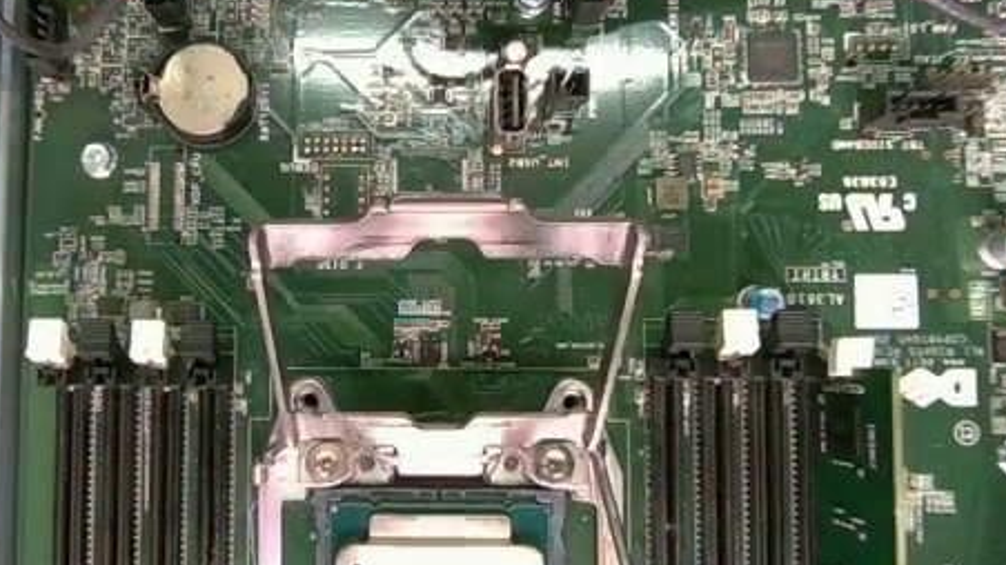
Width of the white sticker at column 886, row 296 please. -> 14 mm.
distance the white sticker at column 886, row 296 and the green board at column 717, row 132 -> 50 mm.
